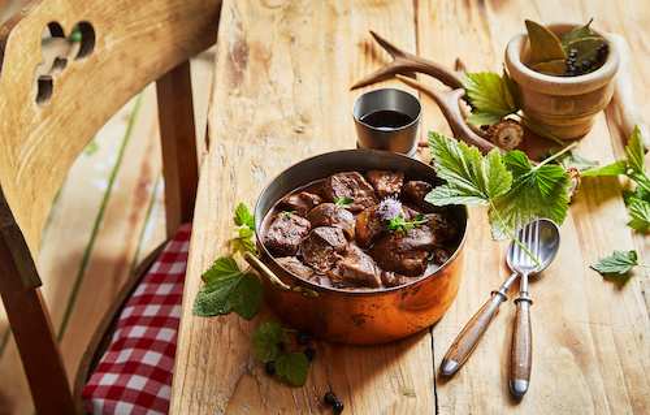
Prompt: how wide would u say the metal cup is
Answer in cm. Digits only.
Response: 7.3

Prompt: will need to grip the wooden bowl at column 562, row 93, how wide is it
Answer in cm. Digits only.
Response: 12.2

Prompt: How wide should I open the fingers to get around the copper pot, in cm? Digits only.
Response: 18.9

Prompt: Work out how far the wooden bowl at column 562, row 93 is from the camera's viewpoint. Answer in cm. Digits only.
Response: 104.3

